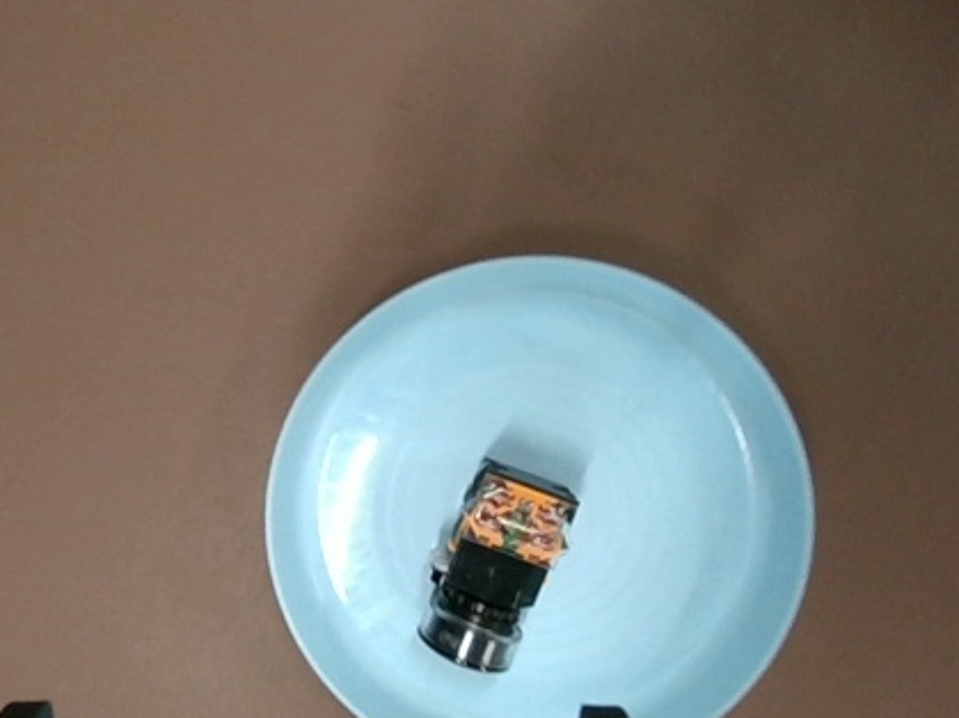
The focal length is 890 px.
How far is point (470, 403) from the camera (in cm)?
31.1
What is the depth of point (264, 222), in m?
0.318
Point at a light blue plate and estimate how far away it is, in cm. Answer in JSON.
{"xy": [582, 373], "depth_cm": 30.6}
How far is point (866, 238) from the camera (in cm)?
29.9
